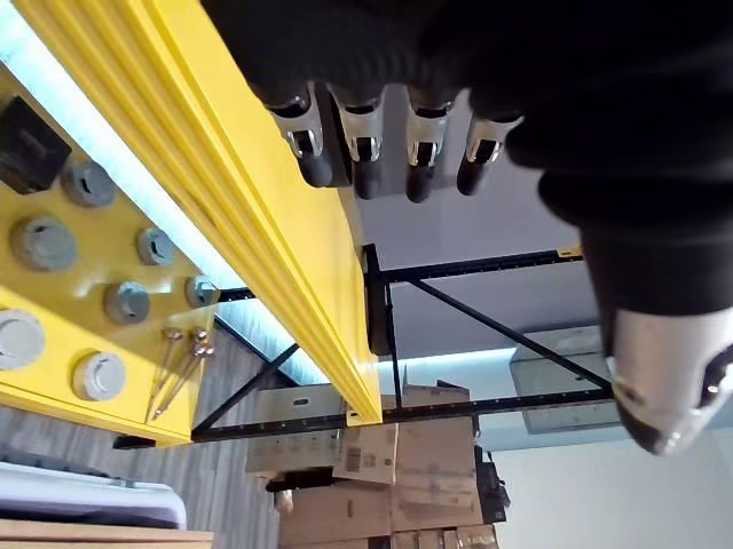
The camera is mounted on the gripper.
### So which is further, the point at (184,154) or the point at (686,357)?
the point at (184,154)

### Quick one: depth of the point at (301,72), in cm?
7.1 cm

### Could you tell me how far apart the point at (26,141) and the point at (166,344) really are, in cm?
44.4 cm

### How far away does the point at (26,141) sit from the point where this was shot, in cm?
49.9 cm

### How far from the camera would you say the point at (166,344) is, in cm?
79.7 cm

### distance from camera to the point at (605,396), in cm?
94.5 cm

